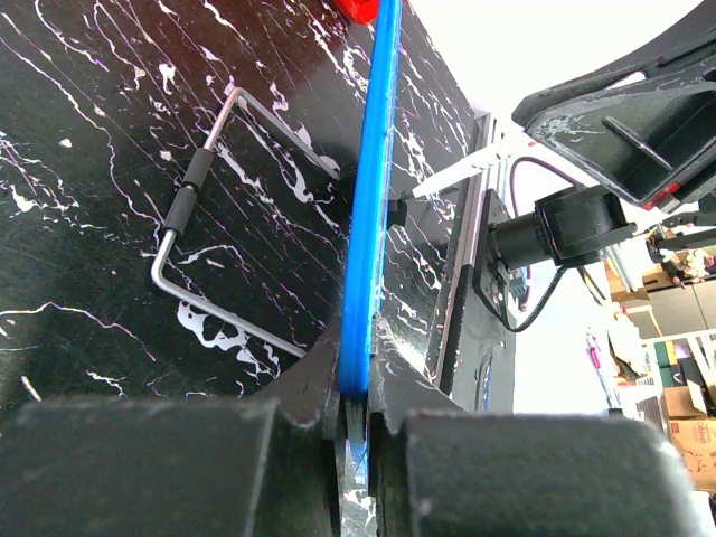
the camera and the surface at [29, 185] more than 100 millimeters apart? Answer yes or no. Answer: Yes
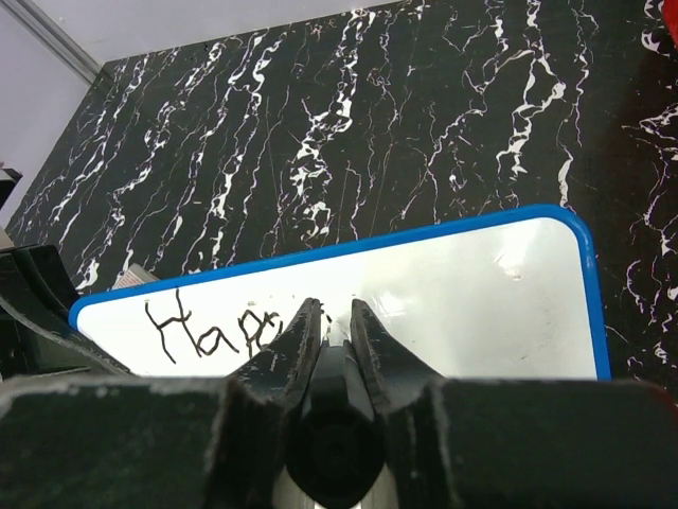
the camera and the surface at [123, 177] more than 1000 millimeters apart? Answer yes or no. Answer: No
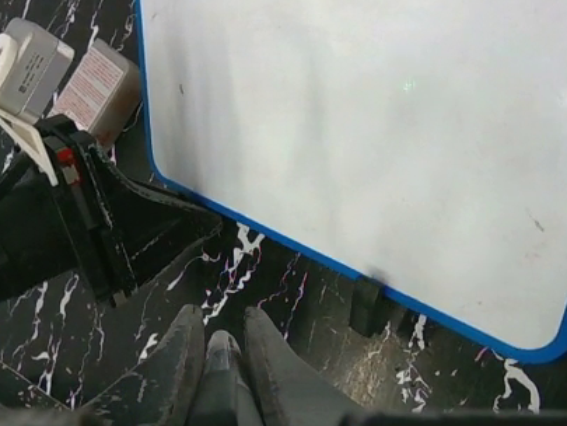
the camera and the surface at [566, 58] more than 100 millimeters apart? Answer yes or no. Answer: Yes
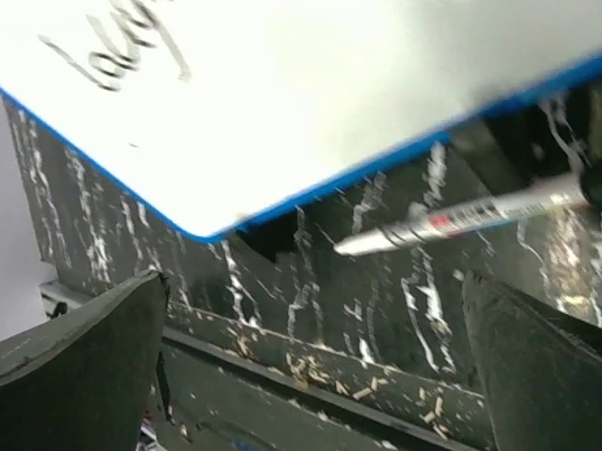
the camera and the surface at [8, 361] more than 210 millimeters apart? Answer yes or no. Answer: No
